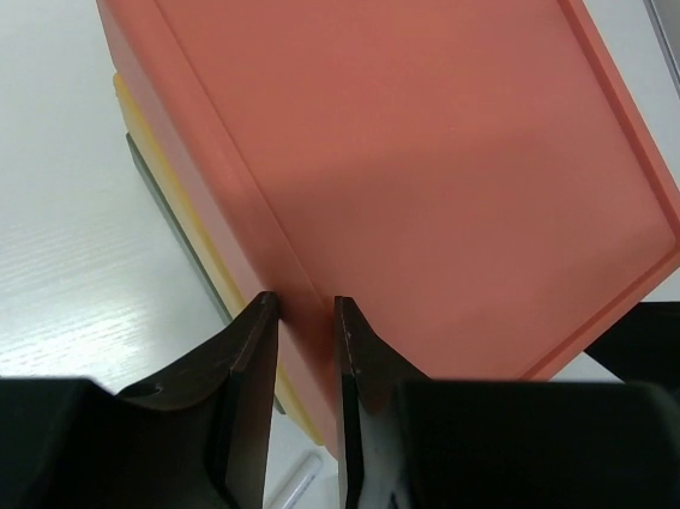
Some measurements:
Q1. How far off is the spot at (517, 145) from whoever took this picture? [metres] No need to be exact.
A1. 0.19

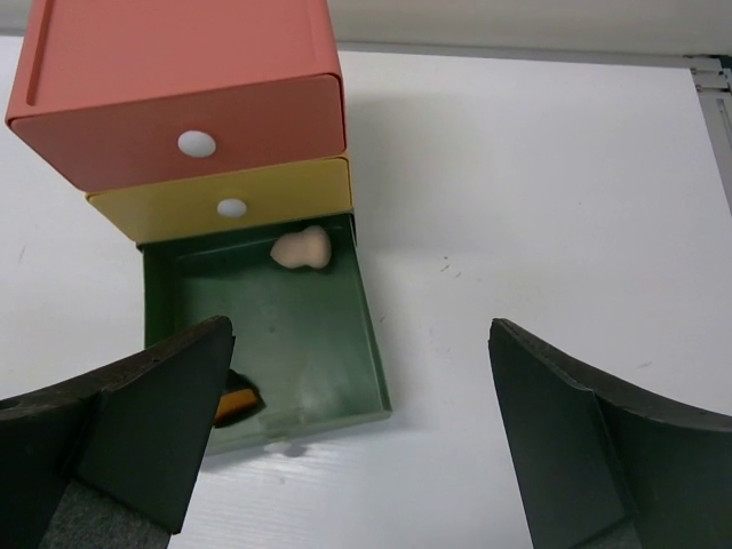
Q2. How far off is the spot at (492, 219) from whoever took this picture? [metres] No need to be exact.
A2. 0.46

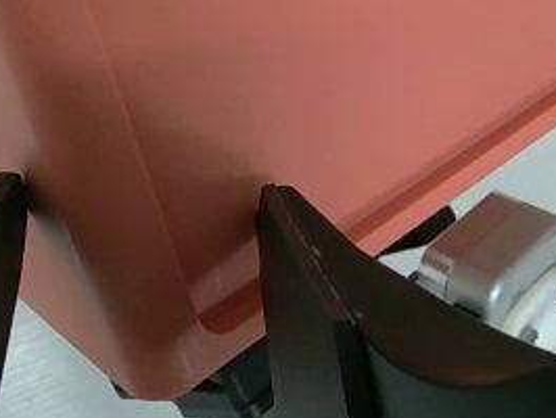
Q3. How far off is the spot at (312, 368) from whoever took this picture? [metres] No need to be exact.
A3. 0.09

